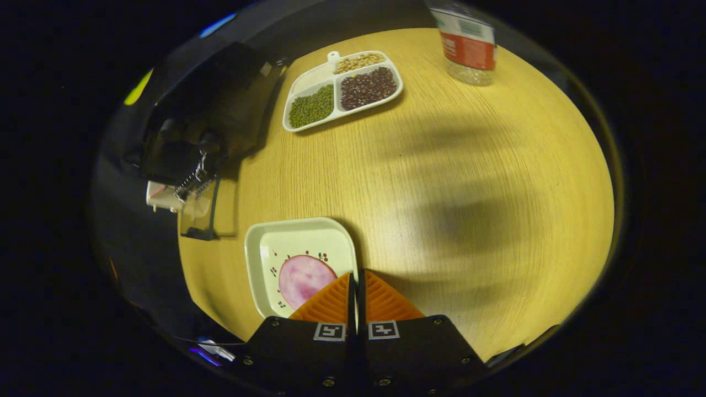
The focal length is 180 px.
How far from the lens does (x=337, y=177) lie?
0.17m

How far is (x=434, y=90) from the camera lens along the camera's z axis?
13.8 cm

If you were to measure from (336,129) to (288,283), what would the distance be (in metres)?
0.20

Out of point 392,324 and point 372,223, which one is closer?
point 392,324

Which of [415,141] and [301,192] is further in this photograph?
[301,192]

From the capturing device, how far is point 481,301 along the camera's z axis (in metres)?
0.10

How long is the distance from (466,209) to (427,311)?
10.4 cm

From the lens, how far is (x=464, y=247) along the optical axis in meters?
0.11

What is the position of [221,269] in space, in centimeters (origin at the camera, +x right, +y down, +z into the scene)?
(-27.9, 15.9, 26.4)

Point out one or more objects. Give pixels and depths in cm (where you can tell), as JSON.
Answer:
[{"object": "food", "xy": [304, 278], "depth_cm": 16.0}, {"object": "plate", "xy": [259, 242], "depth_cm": 19.7}, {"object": "bottle", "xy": [466, 47]}]

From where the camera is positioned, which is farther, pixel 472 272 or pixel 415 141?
pixel 415 141

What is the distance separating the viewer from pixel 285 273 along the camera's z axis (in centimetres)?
17.1

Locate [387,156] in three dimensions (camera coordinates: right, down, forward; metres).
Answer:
(0.030, -0.047, 0.151)

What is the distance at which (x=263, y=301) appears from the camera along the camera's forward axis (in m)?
0.17

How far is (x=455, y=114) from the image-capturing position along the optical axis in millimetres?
127

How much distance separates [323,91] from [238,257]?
311 mm

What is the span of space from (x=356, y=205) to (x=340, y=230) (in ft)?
0.10

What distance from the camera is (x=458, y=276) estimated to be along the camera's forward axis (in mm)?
111
